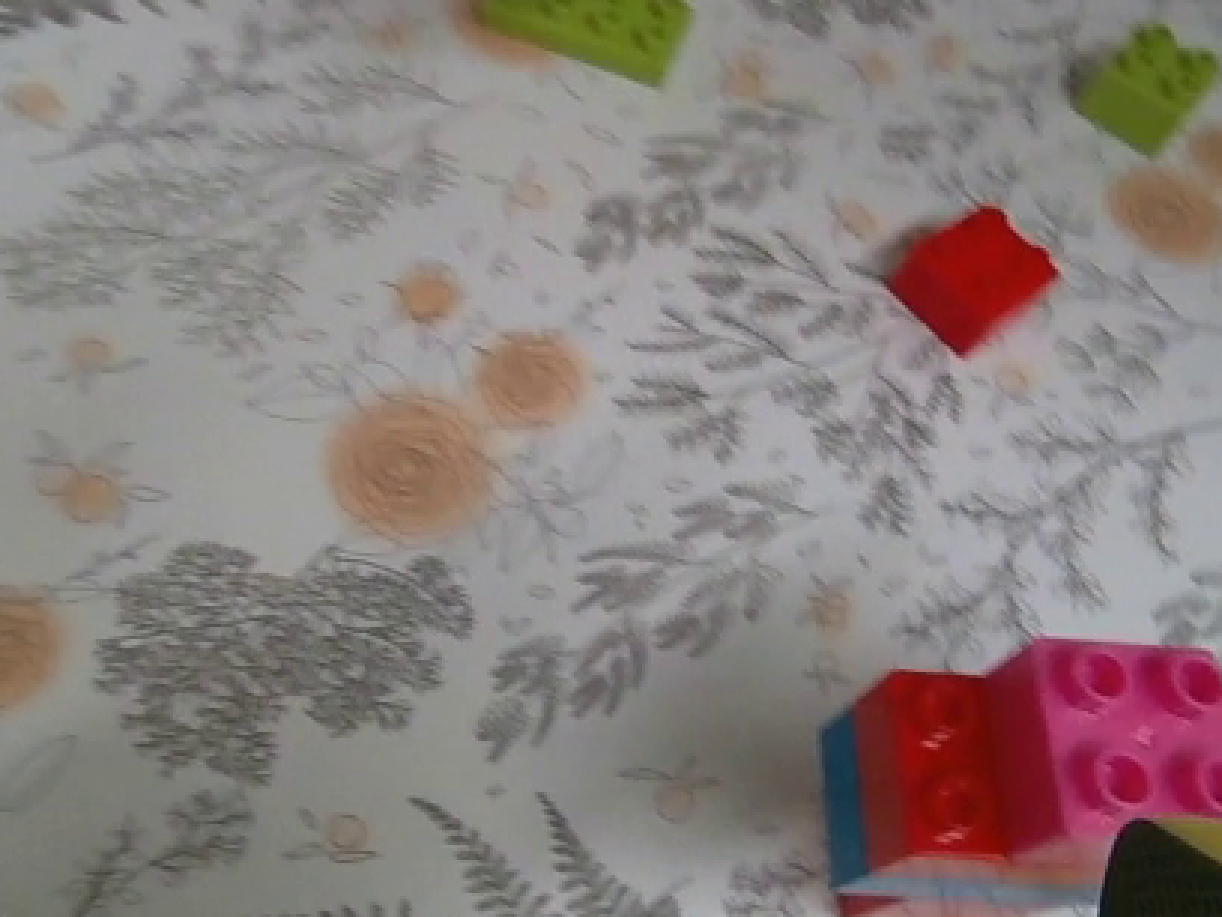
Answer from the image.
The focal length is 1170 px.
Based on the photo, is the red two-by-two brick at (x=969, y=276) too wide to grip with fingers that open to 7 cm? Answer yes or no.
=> no
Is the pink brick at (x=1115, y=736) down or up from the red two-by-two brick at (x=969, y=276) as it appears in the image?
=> down
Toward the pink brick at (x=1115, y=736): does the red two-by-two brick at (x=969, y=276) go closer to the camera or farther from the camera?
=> closer
